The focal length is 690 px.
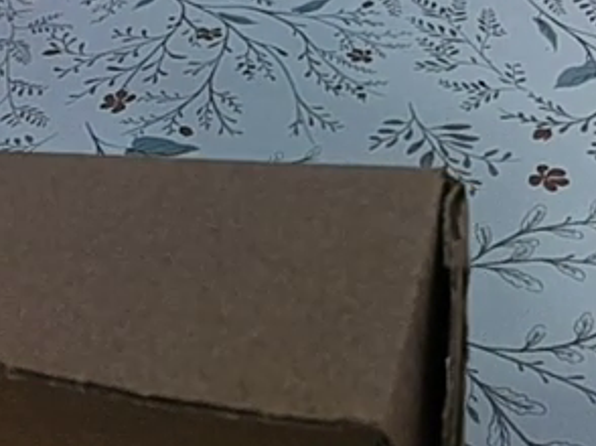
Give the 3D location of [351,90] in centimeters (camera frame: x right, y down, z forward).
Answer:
(2.5, -6.4, 32.8)

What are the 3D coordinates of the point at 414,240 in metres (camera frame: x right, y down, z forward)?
(0.012, 0.002, 0.073)

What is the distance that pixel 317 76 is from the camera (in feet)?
1.114

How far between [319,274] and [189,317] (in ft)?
0.046

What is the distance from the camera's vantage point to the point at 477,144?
0.290 m

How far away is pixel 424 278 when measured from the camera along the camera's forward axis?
0.223 feet

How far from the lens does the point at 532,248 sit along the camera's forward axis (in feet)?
0.795

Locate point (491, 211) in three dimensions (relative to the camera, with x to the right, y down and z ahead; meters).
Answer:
(0.074, -0.004, 0.258)

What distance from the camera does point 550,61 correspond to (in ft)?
1.112

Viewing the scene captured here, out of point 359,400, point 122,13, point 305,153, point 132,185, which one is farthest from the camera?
point 122,13

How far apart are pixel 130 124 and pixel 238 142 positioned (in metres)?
0.056

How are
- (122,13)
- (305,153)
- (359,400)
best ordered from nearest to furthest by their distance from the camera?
(359,400) < (305,153) < (122,13)

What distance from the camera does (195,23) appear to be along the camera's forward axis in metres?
0.392

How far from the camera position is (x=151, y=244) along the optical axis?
7.7cm

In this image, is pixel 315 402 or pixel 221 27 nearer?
pixel 315 402

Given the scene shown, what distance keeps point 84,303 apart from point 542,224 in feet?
0.707

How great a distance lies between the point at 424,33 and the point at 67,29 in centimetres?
21.6

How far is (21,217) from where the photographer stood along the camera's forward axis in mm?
84

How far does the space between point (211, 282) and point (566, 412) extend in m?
0.158

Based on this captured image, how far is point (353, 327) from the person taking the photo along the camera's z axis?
0.062 meters

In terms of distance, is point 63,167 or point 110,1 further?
point 110,1

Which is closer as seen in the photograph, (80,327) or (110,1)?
(80,327)

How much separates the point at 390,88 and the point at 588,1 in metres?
0.171
